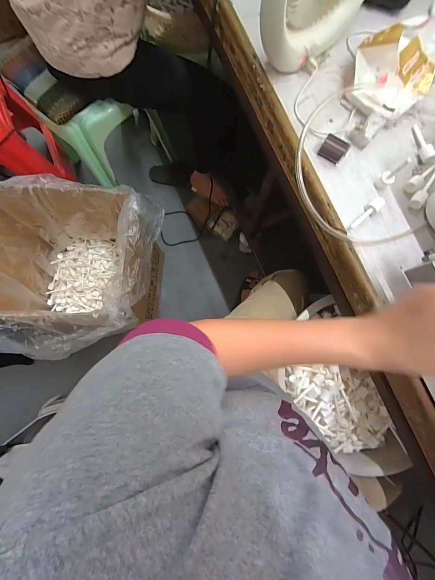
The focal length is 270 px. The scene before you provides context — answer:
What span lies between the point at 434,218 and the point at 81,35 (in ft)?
2.421

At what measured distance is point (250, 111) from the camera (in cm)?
51.5

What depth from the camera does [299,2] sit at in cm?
34.7

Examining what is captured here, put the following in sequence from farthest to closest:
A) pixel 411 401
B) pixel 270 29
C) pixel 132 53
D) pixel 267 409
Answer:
pixel 132 53 > pixel 411 401 > pixel 270 29 > pixel 267 409

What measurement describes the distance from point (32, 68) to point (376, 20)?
2.674 feet

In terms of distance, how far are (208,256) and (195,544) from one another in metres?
1.071

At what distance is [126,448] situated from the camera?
13.2 centimetres

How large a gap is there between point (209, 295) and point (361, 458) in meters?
0.690

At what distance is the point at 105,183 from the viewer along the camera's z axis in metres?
0.973

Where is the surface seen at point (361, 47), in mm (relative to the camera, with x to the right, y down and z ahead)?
(219, -369, 414)

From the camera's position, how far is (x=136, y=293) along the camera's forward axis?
661 millimetres

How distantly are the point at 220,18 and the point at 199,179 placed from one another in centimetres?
60.3

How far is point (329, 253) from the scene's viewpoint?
449 mm

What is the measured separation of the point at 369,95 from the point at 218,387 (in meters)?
0.472

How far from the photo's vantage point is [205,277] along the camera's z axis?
110.7 cm

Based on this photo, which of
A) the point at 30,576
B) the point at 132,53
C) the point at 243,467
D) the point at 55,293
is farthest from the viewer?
the point at 55,293

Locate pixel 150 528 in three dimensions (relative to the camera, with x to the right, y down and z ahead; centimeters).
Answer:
(-2.7, 9.6, 11.0)

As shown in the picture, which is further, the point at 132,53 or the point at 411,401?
the point at 132,53

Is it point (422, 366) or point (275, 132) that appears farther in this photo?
point (275, 132)

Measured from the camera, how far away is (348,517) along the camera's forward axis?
0.212m

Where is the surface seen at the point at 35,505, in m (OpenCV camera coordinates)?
(-0.070, 0.083, 0.105)

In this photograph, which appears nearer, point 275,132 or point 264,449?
point 264,449

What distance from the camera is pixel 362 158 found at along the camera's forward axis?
1.439 ft
